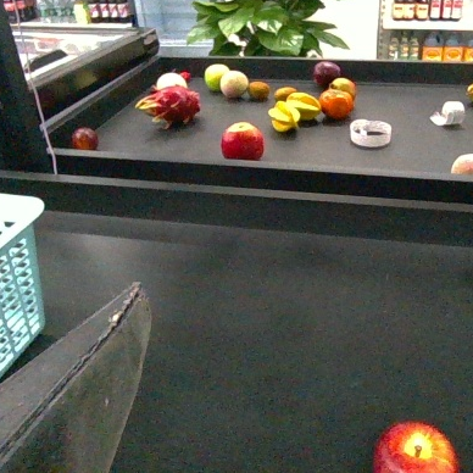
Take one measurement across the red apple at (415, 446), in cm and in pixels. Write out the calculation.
True size ≈ 7.4 cm
Edge pixels: (376, 446), (452, 446)
Apparent size = 452 - 376 = 76 px
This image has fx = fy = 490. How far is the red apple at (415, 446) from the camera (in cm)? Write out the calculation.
Depth = focal length × true size / apparent size = 490 × 7.4 / 76 = 47.7 cm
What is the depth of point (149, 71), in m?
1.589
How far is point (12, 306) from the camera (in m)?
0.575
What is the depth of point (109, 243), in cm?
83.7
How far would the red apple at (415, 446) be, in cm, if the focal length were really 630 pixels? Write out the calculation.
Depth = focal length × true size / apparent size = 630 × 7.4 / 76 = 61.3 cm
